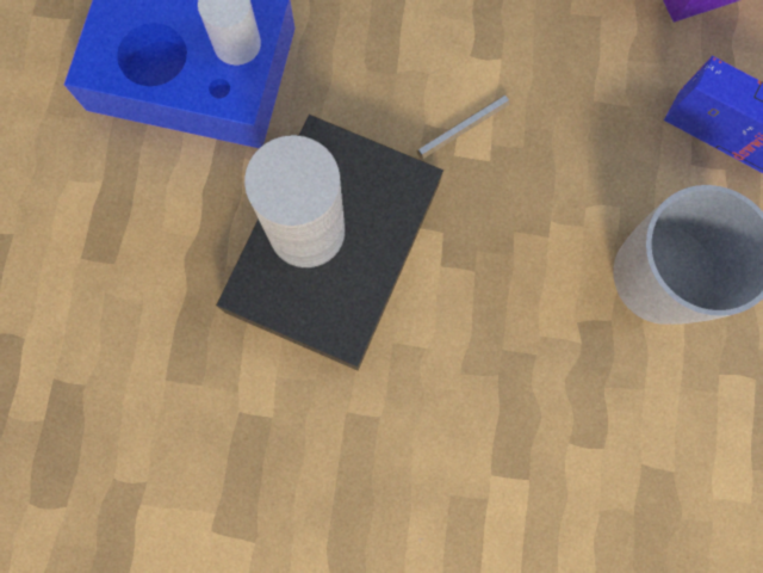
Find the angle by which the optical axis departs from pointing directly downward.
approx. 12 degrees

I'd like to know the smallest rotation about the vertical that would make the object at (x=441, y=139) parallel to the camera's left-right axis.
approx. 34 degrees

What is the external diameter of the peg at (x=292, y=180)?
approx. 3.6 centimeters

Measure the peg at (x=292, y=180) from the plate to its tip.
approx. 6.9 centimeters

